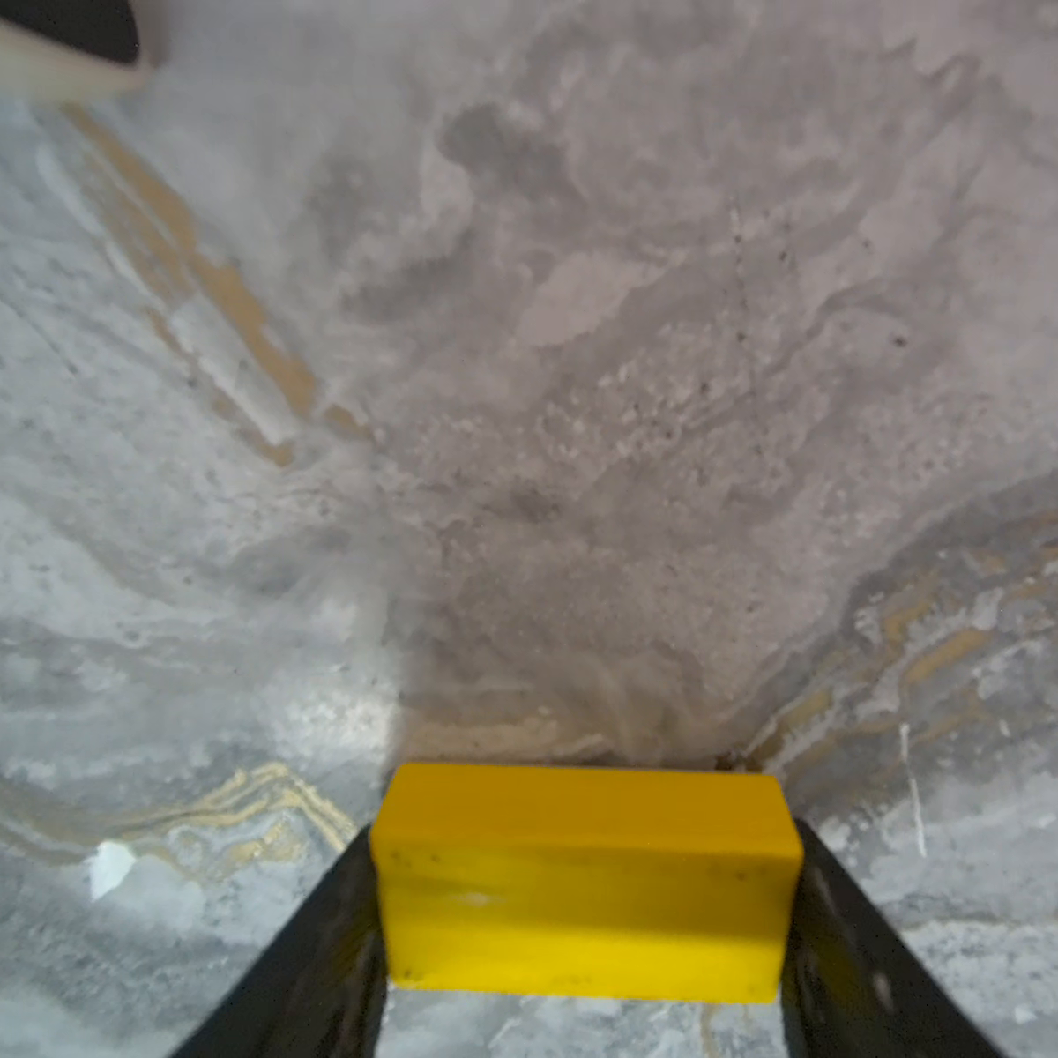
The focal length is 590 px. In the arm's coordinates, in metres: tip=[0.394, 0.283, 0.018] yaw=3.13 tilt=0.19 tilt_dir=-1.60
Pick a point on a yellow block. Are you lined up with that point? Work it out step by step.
Yellow block: pixel (585, 881)
Spot straight below the gripper: (592, 861)
Gap right in the image: about 0.000 m
Gap up in the image: about 0.010 m, after correcting for the viewing angle (in raw pixels, the point is below the landing spot)
Image right, in the arm's axes = (cos(yaw), sin(yaw)) = (cos(3.13), sin(3.13)) = (-1.000, 0.012)
Image up, in the arm's axes = (-sin(yaw), cos(yaw)) = (-0.012, -1.000)
Move = gap right * image right + gap up * image up = 0.000 * (-1.000, 0.012) + 0.010 * (-0.012, -1.000) = (0.000, -0.010) m
New position = tip + move = (0.394, 0.283) + (0.000, -0.010) = (0.394, 0.273) m
Distance to move = sqrt(0.000^2 + (-0.010)^2) = 0.010 m
Lined up (within 0.02 m)? 0.010 < 0.02, so yes
